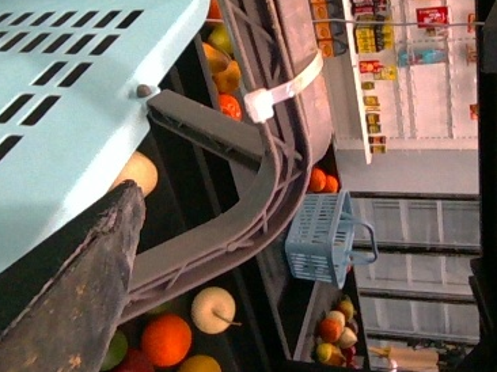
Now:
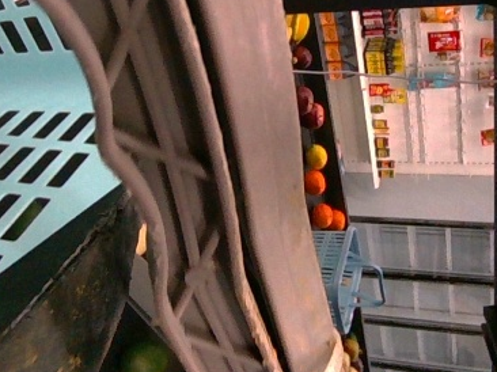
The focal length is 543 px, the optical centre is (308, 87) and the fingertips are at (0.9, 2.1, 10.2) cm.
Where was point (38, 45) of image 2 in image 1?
out of view
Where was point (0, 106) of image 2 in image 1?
[39, 9]
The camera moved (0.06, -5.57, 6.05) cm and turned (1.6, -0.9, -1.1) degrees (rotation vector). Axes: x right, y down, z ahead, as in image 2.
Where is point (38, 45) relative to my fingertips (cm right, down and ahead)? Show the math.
Same point in image 1: out of view, so can't triangulate
Estimated depth ≈ 29.2 cm
Right of the camera = (x - centre x) * depth / focal length = (38 - 308) * 29.2 / 543 = -14.5 cm
Down from the camera = (y - centre y) * depth / focal length = (45 - 87) * 29.2 / 543 = -2.3 cm
From the fingertips = (right, down, depth) - fingertips = (-14.5, -2.3, 29.2) - (0.9, 2.1, 10.2) = (-15.4, -4.4, 19.0) cm
Between the fingers? no
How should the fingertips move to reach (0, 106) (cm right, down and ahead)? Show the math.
Same point in image 1: (39, 9)
Lens distortion: small
With the camera's turn undone = (39, 9) rotated by (-1.6, 0.9, 1.1) degrees = (52, 20)
Shift in y = 20 - 106 = -86 px
Pixels from centre = 20 - 87 = -67 px
Depth = (focal length * move down - pixels from centre * move ahead) / shift = (543 * (-5.57) - (-67) * 6.05) / (-86) = (-3024.51 - (-405.35)) / (-86) = -2619.16 / (-86) = 30.5 cm
Right of the camera ≈ -17.5 cm
Down from the camera ≈ 1.1 cm
From the fingertips = (right, down, depth) - fingertips = (-17.5, 1.1, 30.5) - (0.9, 2.1, 10.2) = (-18.4, -1.0, 20.3) cm
Between the fingers? no
